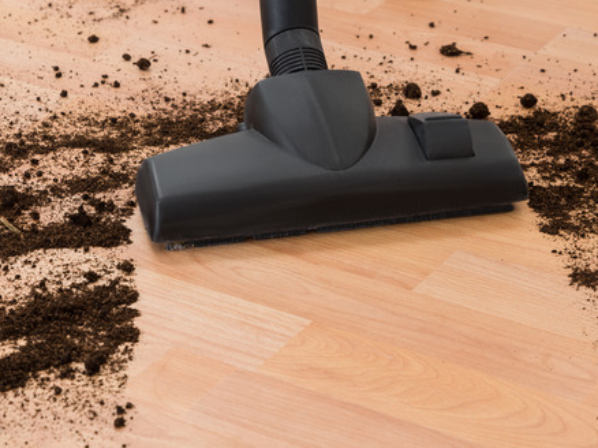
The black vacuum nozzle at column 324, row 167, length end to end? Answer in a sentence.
I'd say 0.26 meters.
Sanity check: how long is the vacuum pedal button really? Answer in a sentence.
I'd guess 0.05 meters.
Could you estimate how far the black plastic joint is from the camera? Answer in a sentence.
The black plastic joint sits about 1.33 meters away.
